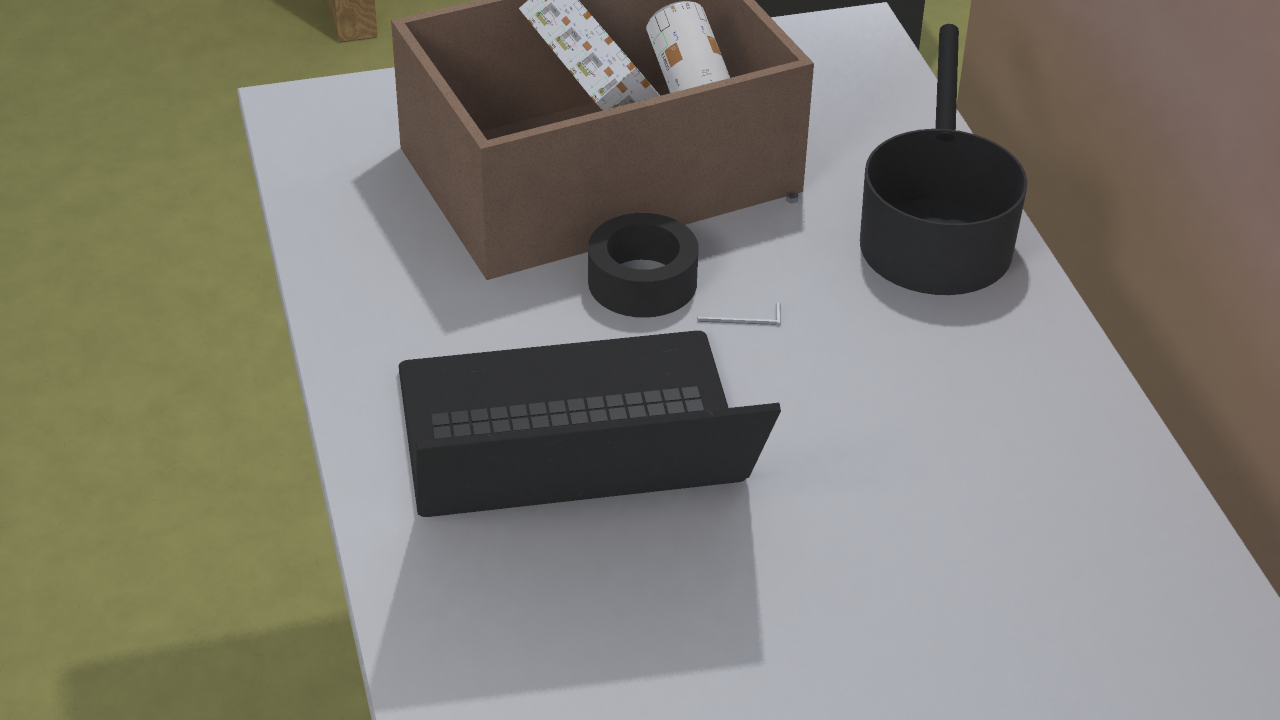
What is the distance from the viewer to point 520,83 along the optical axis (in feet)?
7.79

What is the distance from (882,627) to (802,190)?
2.097 feet

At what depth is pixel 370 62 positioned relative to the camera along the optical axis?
3.93m

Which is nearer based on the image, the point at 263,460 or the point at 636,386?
the point at 636,386

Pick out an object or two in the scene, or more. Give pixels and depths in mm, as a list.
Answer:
- hex key (745, 321): 2146 mm
- pot (943, 193): 2300 mm

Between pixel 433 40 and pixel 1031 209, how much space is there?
2.600 feet

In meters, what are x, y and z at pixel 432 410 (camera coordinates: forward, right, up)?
(2.026, -0.202, -0.049)

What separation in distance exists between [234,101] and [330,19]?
0.32m

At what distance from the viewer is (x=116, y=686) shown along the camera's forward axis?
110.07 inches

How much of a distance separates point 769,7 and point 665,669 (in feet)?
6.80

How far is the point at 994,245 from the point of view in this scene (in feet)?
7.09

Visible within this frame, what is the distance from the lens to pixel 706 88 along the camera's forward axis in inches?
85.37

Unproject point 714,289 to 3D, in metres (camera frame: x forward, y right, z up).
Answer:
(2.190, 0.078, 0.074)

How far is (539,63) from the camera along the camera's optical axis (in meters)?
2.37

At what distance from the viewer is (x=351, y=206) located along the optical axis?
2287 mm

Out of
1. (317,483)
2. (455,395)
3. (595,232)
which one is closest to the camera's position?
(455,395)

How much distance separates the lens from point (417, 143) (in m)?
2.30

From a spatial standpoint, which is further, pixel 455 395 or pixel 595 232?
pixel 595 232
